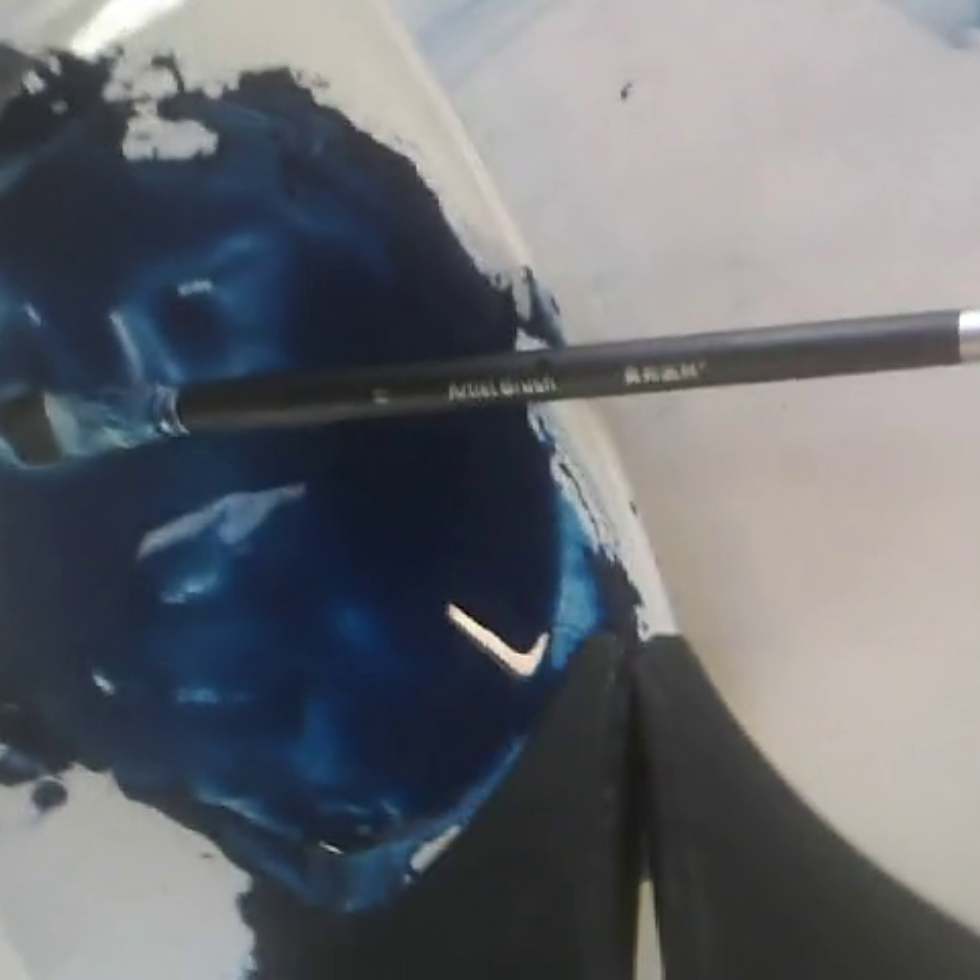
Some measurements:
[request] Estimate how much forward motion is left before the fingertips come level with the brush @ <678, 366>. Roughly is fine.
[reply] 0.09 metres from the fingertips.
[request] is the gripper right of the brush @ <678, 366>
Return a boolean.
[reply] False
